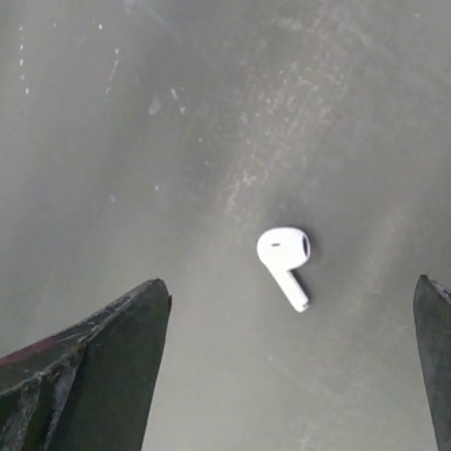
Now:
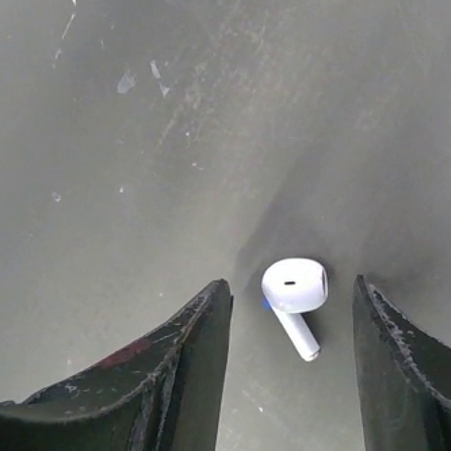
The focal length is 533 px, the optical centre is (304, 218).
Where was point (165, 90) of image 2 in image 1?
[182, 108]
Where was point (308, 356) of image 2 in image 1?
[299, 307]
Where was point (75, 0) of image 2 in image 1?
[117, 51]
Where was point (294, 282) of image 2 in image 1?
[279, 244]
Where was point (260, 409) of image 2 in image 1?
[270, 357]
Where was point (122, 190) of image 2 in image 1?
[157, 187]
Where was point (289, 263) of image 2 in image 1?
[276, 231]
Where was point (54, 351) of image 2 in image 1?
hidden
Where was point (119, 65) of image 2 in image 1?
[150, 94]
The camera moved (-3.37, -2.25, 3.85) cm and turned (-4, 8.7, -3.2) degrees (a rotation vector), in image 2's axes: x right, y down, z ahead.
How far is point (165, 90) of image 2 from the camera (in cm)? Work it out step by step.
Same point in image 1: (182, 108)
Lens distortion: small
Without the rotation = (182, 108) rotated by (4, -8.7, 3.2) degrees = (98, 53)
Disparity in x = 98 − 165 = -67 px
Pixels from centre = 98 − 304 = -206 px
Depth = (focal length × move right − pixels from centre × move ahead) ÷ disparity = (533 × (-3.37) − (-206) × 3.85) ÷ (-67) = (-1796.21 − (-793.1)) ÷ (-67) = -1003.11 ÷ (-67) = 15.0 cm
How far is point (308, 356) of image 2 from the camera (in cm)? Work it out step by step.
Same point in image 1: (299, 307)
Lens distortion: small
Without the rotation = (299, 307) rotated by (4, -8.7, 3.2) degrees = (214, 267)
Disparity in x = 214 − 308 = -94 px
Pixels from centre = 214 − 304 = -90 px
Depth = (focal length × move right − pixels from centre × move ahead) ÷ disparity = (533 × (-3.37) − (-90) × 3.85) ÷ (-94) = (-1796.21 − (-346.5)) ÷ (-94) = -1449.71 ÷ (-94) = 15.4 cm
